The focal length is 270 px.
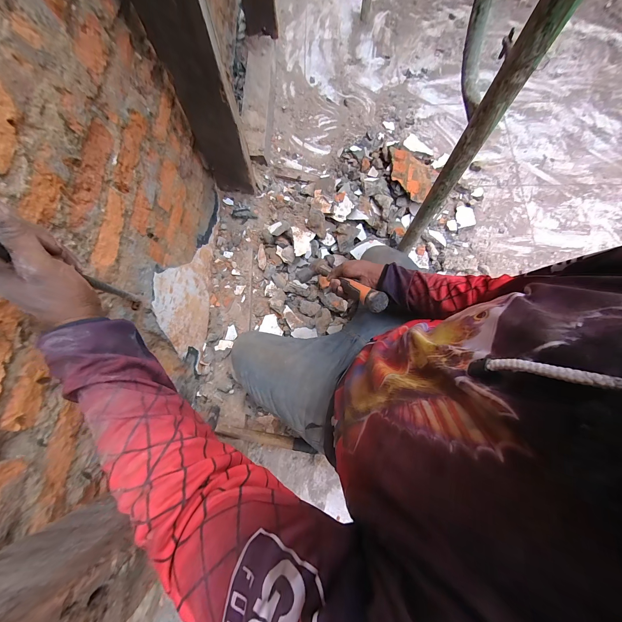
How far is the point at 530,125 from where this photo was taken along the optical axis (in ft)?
3.404

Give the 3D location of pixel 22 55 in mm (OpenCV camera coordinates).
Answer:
(-334, -296, 313)

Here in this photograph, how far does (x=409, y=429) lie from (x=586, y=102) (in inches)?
63.19

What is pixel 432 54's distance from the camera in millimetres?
1146

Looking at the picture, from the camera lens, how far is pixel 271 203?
2.957 feet

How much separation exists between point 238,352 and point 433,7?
1735 mm

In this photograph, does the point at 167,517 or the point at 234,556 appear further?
the point at 167,517

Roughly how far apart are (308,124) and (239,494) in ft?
3.977

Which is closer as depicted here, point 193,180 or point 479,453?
point 479,453

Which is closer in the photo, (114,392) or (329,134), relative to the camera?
(114,392)

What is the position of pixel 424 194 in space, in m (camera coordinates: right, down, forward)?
(0.365, -0.377, 0.871)

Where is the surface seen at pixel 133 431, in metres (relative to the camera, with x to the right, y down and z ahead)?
(-0.164, 0.111, 0.249)

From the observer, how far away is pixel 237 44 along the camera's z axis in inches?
40.47

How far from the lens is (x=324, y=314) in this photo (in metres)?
0.827

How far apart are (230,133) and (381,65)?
883 millimetres

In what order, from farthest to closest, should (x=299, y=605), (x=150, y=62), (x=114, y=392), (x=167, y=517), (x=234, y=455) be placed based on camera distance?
(x=150, y=62) → (x=234, y=455) → (x=114, y=392) → (x=167, y=517) → (x=299, y=605)

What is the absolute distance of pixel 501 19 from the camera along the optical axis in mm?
1186

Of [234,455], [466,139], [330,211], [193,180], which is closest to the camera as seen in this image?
[234,455]

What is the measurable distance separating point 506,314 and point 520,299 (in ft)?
0.079

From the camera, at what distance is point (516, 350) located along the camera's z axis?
0.190 m

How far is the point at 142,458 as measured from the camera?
24.4 centimetres

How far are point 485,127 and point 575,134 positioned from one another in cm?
99.1

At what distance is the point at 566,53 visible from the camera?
112.1 cm
